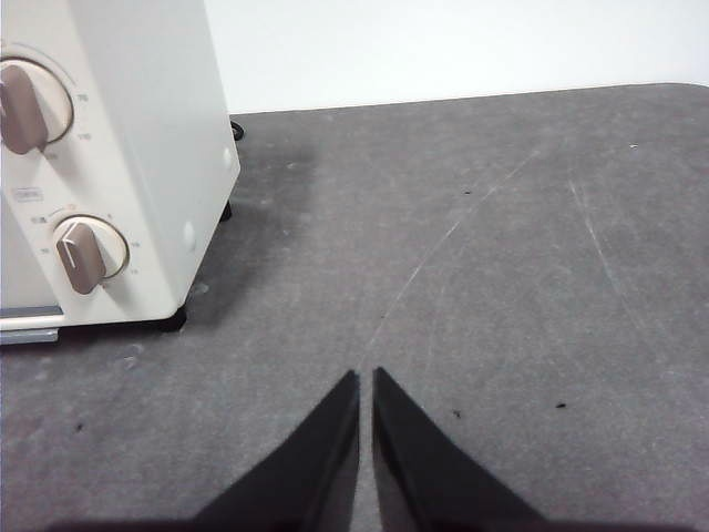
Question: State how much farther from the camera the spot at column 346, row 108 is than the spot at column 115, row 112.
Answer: Around 456 millimeters.

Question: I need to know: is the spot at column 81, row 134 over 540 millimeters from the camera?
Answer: No.

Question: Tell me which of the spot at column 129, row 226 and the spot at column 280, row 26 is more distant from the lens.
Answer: The spot at column 280, row 26.

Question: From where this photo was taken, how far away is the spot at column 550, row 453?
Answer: Around 231 millimeters.

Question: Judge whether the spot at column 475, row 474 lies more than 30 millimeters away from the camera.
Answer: Yes.

